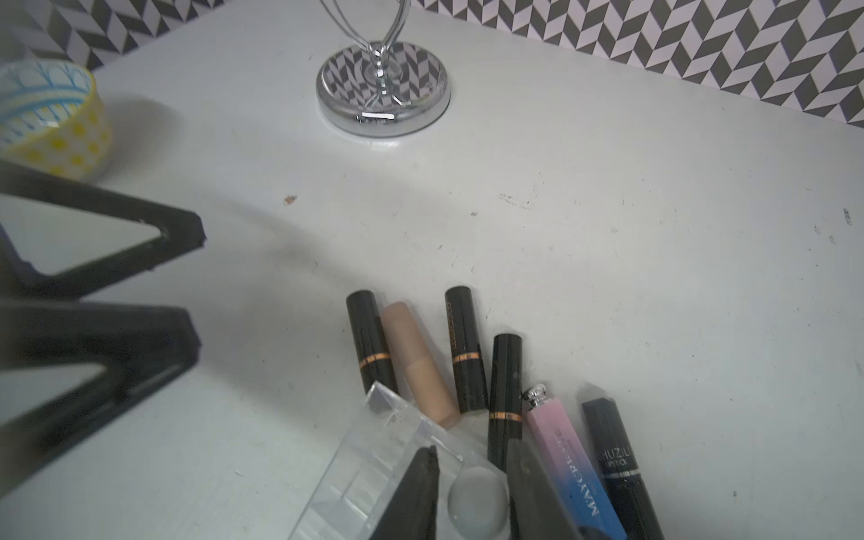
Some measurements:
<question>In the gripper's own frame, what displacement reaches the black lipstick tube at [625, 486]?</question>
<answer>right 0.091 meters, down 0.078 meters and forward 0.039 meters</answer>
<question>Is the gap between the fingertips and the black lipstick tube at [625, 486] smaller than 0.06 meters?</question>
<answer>nope</answer>
